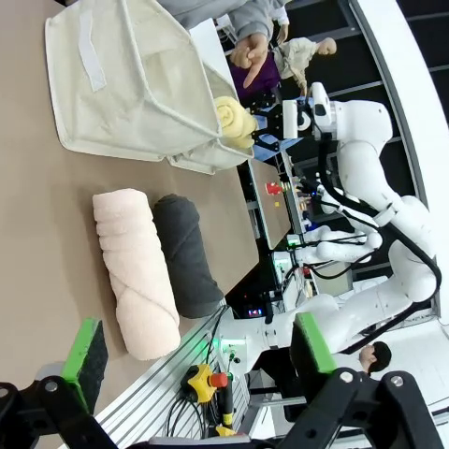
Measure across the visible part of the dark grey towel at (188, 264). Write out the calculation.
True size ≈ 20.6 cm
Edge pixels: (167, 195), (204, 315)
Size in the image = sqrt((204 - 167)^2 + (315 - 195)^2) = 126 px
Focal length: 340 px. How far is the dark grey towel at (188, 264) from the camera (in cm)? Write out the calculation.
Distance = focal length * true size / size in the image = 340 * 20.6 / 126 = 55.6 cm
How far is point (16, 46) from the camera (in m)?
0.345
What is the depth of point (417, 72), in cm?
318.3
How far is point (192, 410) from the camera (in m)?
0.803
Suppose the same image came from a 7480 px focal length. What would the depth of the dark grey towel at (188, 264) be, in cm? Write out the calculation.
Distance = focal length * true size / size in the image = 7480 * 20.6 / 126 = 1222.9 cm
